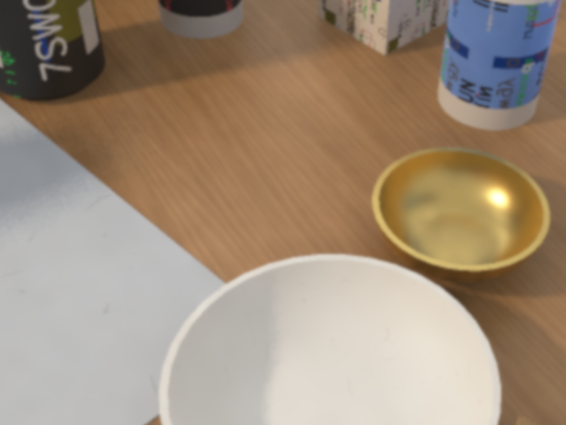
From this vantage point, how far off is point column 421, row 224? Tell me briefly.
The depth of point column 421, row 224 is 42.1 cm.
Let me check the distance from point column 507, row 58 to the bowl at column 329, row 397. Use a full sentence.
The straight-line distance between point column 507, row 58 and the bowl at column 329, row 397 is 21.2 cm.
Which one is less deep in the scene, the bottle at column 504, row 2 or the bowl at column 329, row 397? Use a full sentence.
Comparing the bottle at column 504, row 2 with the bowl at column 329, row 397, the nearer to the camera is the bowl.
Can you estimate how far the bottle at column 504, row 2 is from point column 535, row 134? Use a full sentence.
Measured in 3D, the distance from point column 535, row 134 to the bottle at column 504, row 2 is 8.8 cm.
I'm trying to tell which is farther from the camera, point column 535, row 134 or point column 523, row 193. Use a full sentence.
Between point column 535, row 134 and point column 523, row 193, the object deeper in the scene is point column 535, row 134.
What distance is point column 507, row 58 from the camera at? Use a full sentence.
In this image, the depth of point column 507, row 58 is roughly 44.7 cm.
